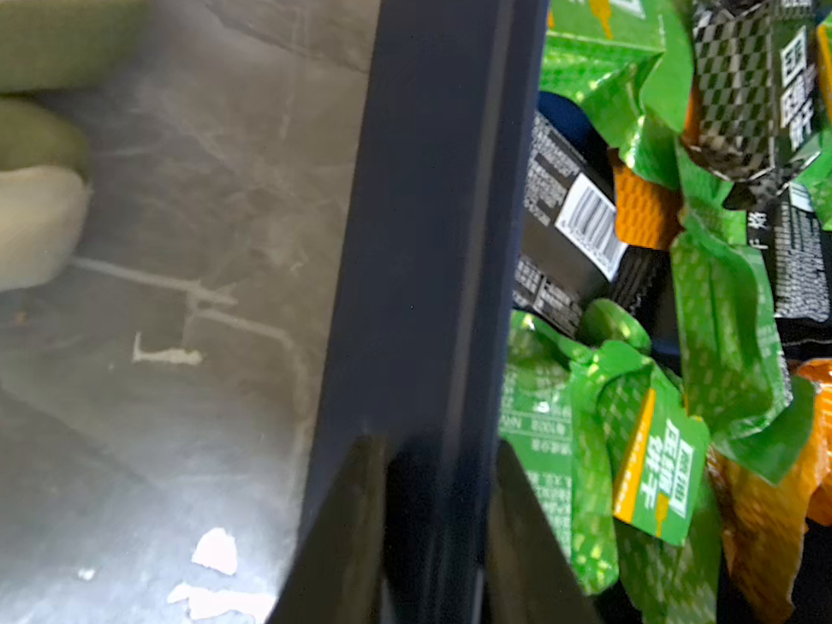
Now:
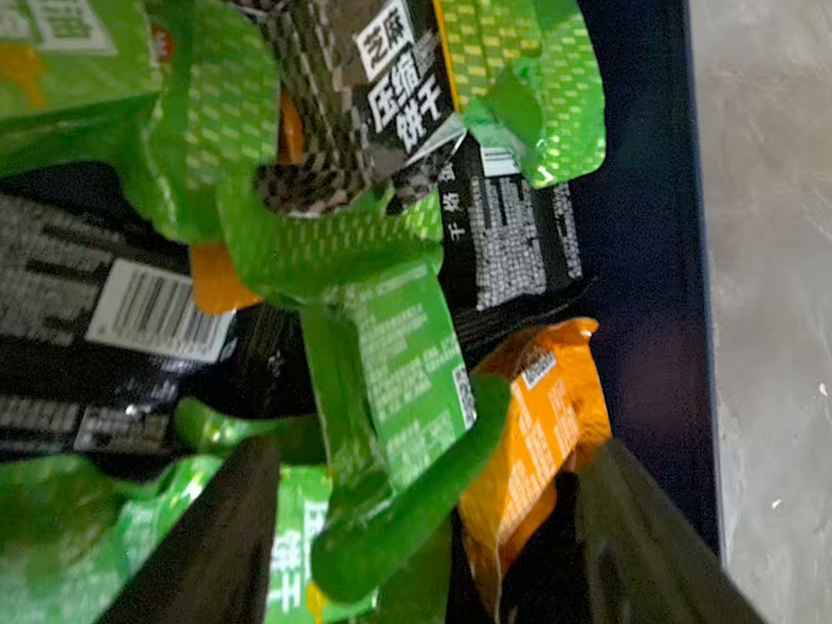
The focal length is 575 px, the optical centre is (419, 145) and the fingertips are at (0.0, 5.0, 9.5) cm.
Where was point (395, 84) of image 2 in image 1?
[793, 96]
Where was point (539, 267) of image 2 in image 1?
[825, 297]
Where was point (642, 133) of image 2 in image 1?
out of view
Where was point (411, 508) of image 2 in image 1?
[768, 441]
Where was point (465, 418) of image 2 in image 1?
[787, 396]
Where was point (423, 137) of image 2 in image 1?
[801, 144]
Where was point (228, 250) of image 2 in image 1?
[674, 185]
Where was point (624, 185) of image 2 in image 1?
out of view
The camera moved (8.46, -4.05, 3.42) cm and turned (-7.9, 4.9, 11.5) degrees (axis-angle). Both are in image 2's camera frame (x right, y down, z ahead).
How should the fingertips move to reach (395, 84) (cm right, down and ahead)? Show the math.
In image 1: (793, 96)
Lens distortion: small
Corrected for the turn = (793, 96) rotated by (7.9, -4.9, -11.5) degrees = (712, -48)
Shift in x = 712 - 395 = 317 px
Pixels from centre = 712 - 419 = 293 px
Depth = (focal length * move right - pixels from centre * move ahead) / shift = (575 * 8.46 - 293 * 3.42) / 317 = (4864.5 - 1002.06) / 317 = 3862.44 / 317 = 12.2 cm
Right of the camera = (x - centre x) * depth / focal length = (395 - 419) * 12.2 / 575 = -0.5 cm
Down from the camera = (y - centre y) * depth / focal length = (84 - 145) * 12.2 / 575 = -1.3 cm
Offset = (right, down, depth) - fingertips = (-0.5, -1.3, 12.2) - (0.0, 5.0, 9.5) = (-0.5, -6.3, 2.7) cm
Would closing now pinch that exact spot? no
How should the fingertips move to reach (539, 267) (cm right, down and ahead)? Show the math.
In image 1: (825, 297)
Lens distortion: small
Corrected for the turn = (825, 297) rotated by (7.9, -4.9, -11.5) degrees = (762, 137)
Shift in x = 762 - 539 = 223 px
Pixels from centre = 762 - 419 = 343 px
Depth = (focal length * move right - pixels from centre * move ahead) / shift = (575 * 8.46 - 343 * 3.42) / 223 = (4864.5 - 1173.06) / 223 = 3691.44 / 223 = 16.6 cm
Right of the camera ~ 3.5 cm
Down from the camera ~ 3.3 cm
Offset = (right, down, depth) - fingertips = (3.5, 3.3, 16.6) - (0.0, 5.0, 9.5) = (3.5, -1.7, 7.1) cm
Would closing now pinch that exact spot? no
